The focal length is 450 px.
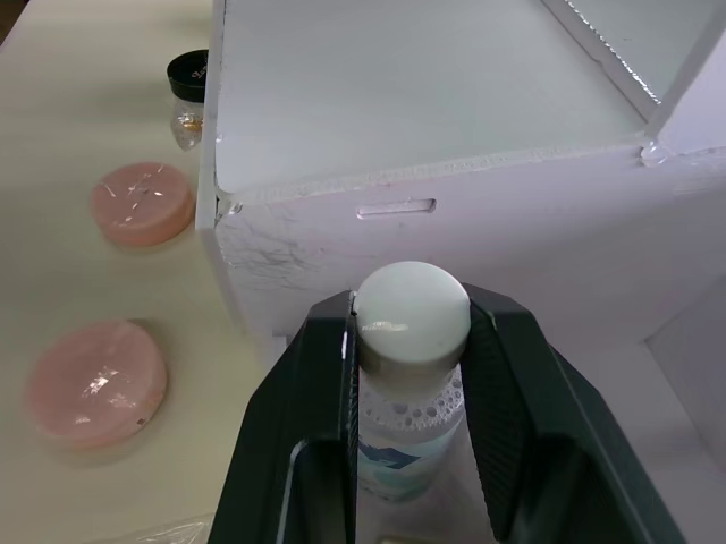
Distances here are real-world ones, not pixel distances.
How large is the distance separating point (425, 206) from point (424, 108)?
38 mm

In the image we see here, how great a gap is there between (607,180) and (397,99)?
63 mm

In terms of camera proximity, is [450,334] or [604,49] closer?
[450,334]

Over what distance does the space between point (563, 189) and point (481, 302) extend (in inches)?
2.00

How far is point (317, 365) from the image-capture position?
0.069 metres

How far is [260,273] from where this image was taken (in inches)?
4.61

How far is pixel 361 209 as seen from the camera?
0.107 metres

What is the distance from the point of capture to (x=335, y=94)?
0.132 m

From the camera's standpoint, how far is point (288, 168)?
0.111 meters

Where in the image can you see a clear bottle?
[405,435]

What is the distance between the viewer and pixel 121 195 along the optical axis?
0.250m

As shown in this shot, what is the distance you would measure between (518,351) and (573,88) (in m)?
0.108

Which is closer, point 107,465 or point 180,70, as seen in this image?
point 107,465

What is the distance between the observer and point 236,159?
11.3 centimetres

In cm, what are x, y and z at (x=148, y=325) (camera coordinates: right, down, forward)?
(-10.4, 2.9, 21.5)

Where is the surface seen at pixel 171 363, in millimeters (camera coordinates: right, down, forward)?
(-88, 45, 204)

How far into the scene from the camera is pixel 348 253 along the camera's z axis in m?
0.117

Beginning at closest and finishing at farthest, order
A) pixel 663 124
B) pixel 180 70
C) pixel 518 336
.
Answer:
pixel 518 336 → pixel 663 124 → pixel 180 70
